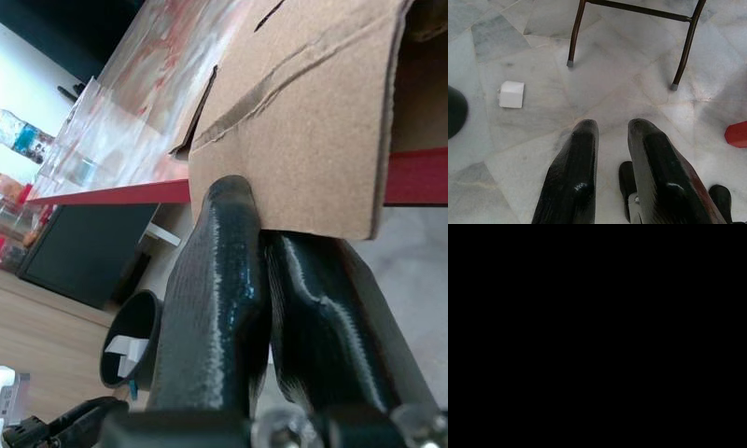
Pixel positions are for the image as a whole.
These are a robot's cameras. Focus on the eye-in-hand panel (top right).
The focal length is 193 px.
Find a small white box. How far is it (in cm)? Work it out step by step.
Pixel: (511, 93)
Endpoints: (498, 93), (523, 95)
Apparent size = √((523 − 498)² + (95 − 93)²) = 25 px
Actual size ≈ 9.7 cm
Distance = focal length × actual size ÷ apparent size = 193 × 9.7 ÷ 25 = 74.9 cm
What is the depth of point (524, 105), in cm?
73.8
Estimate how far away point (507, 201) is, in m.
0.665
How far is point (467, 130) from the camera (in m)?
0.732
